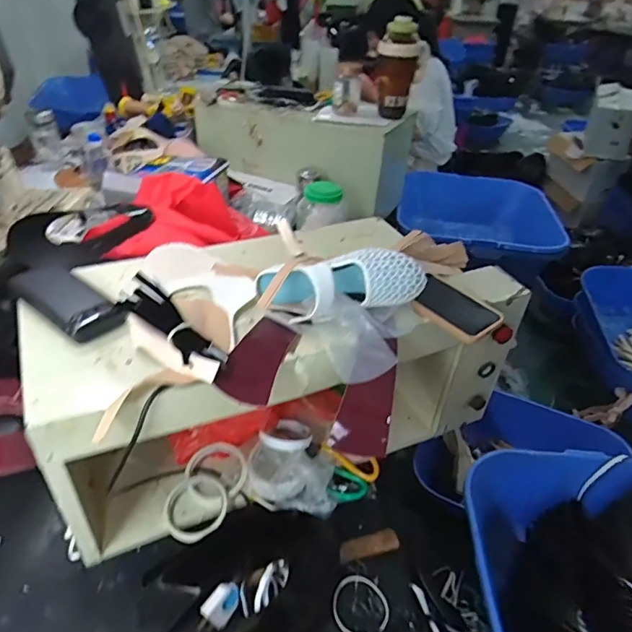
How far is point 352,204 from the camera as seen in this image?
1.35 meters

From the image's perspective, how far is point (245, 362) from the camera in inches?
26.42

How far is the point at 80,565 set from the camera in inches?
25.60

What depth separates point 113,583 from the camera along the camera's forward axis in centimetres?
64.0

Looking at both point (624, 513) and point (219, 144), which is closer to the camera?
point (624, 513)

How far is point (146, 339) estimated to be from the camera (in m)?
0.61

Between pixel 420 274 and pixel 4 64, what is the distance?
3.764ft

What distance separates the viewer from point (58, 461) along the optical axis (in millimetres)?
530

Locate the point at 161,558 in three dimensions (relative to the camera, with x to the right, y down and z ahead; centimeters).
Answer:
(-20.8, 32.7, 66.1)

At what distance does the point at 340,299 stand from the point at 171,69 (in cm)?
232.2

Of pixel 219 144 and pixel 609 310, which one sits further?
pixel 609 310

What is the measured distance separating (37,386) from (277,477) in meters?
0.35

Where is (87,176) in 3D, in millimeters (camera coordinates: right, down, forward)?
(-645, -392, 1414)

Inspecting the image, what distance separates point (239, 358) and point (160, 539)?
0.28m

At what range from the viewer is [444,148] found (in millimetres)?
2093

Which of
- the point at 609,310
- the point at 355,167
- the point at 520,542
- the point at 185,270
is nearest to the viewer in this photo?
the point at 185,270

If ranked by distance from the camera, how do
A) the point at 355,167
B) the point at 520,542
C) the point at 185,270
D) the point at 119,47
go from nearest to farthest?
1. the point at 185,270
2. the point at 520,542
3. the point at 355,167
4. the point at 119,47

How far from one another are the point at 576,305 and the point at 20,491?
6.620 ft

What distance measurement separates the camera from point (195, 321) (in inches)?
27.37

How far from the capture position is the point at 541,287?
2.17 meters

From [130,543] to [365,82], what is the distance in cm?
176.8

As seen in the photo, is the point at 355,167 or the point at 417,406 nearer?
the point at 417,406

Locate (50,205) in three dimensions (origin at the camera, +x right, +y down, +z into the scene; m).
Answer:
(-0.689, -0.287, 1.300)
